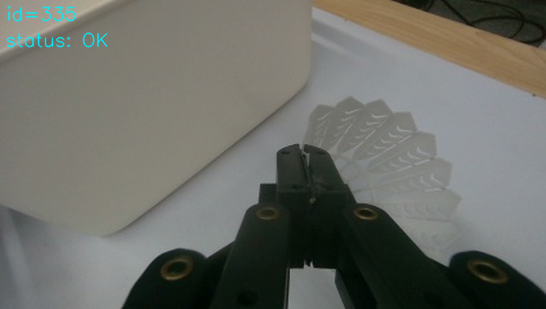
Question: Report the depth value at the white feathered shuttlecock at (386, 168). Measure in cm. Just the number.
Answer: 16.3

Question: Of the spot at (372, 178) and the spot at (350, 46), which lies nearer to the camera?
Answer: spot at (372, 178)

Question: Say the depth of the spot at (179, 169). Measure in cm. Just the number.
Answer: 20.9

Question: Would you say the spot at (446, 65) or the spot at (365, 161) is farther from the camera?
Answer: spot at (446, 65)

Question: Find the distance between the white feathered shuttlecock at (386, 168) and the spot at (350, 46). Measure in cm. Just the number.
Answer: 19.1

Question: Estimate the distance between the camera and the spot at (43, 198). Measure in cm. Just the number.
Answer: 15.1

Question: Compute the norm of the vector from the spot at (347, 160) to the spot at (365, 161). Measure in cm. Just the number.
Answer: 1.0

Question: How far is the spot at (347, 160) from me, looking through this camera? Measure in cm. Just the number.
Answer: 17.0

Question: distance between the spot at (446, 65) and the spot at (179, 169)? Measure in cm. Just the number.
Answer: 26.6

